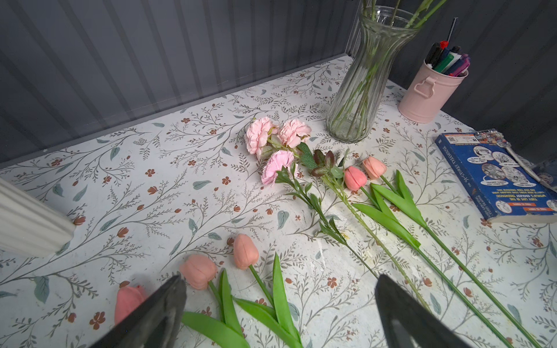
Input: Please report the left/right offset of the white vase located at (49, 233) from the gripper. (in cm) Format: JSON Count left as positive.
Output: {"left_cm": 30.3}
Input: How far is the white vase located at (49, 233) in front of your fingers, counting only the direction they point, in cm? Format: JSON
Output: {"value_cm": 13.4}
